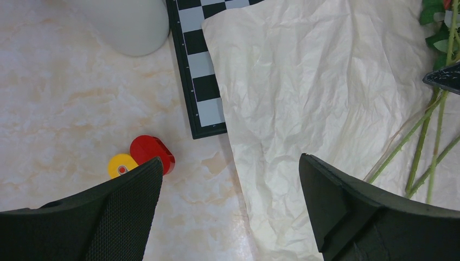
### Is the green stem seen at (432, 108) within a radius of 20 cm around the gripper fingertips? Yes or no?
no

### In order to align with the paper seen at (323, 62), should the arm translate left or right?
right

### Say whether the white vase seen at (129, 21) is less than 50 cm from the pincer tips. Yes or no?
yes

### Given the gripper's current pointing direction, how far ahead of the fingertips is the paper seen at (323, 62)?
19.7 cm

